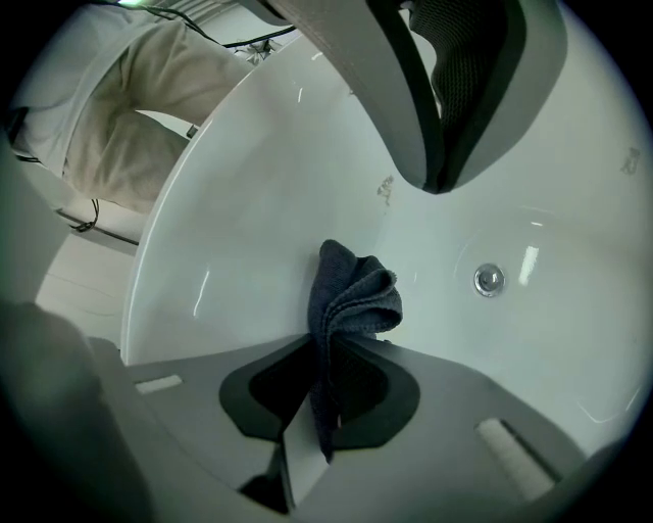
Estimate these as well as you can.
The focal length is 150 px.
1. Find the depth of the surface at (351, 190).
159 mm
2. Find the depth of the surface at (346, 135).
143 mm
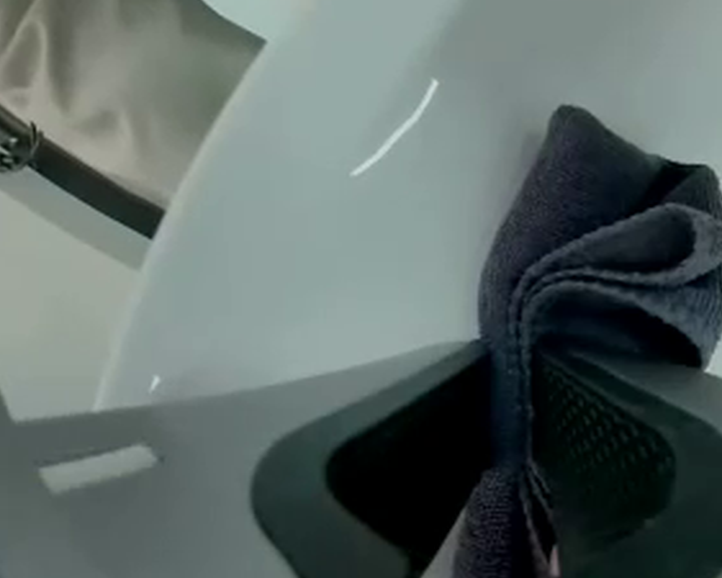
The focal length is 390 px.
3. Find the depth of the surface at (715, 101).
96 mm
4. Find the depth of the surface at (553, 324).
99 mm
